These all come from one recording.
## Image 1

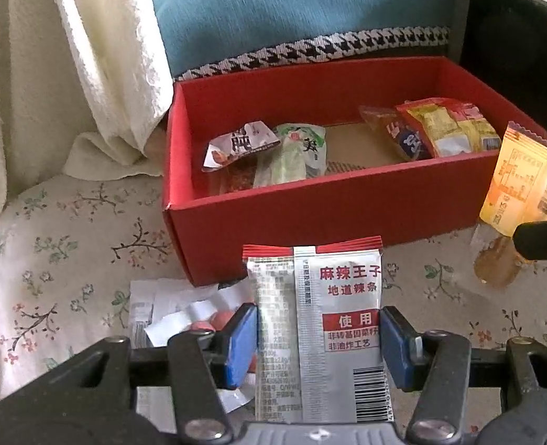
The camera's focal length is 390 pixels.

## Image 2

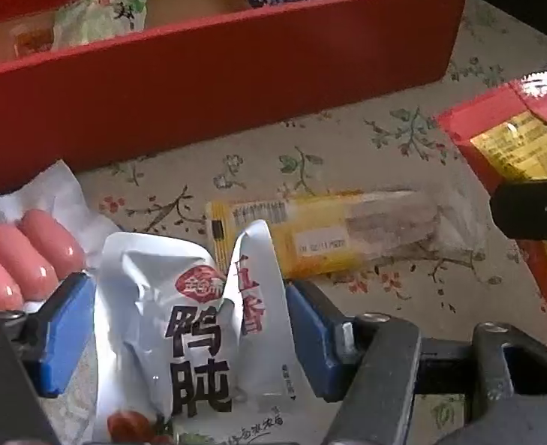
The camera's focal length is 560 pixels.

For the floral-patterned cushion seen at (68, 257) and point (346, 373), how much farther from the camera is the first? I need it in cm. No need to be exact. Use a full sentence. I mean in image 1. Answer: Relative to point (346, 373), the floral-patterned cushion seen at (68, 257) is further back by 14 centimetres.
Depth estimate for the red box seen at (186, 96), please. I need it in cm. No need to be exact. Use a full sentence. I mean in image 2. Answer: From the lens, the red box seen at (186, 96) is about 25 centimetres away.
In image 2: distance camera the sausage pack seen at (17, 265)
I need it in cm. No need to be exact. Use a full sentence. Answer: The image puts the sausage pack seen at (17, 265) at a depth of 21 centimetres.
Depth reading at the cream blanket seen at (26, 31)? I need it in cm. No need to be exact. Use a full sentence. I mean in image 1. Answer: The camera is separated from the cream blanket seen at (26, 31) by 25 centimetres.
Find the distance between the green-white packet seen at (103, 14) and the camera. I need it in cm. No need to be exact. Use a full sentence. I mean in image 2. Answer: The green-white packet seen at (103, 14) appears at a camera distance of 31 centimetres.
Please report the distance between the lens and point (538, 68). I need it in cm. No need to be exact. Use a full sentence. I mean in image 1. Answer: From where the picture was taken, point (538, 68) is about 32 centimetres away.
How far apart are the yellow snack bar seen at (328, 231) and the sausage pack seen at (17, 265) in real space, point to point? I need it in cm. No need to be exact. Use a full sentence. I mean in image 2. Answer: Taking depth into account, the yellow snack bar seen at (328, 231) and the sausage pack seen at (17, 265) are 13 centimetres apart.
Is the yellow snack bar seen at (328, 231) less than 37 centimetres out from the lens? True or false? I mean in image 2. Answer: true
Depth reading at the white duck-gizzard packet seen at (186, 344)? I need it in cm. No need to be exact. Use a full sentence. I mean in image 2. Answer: The scene depth at the white duck-gizzard packet seen at (186, 344) is 14 centimetres.
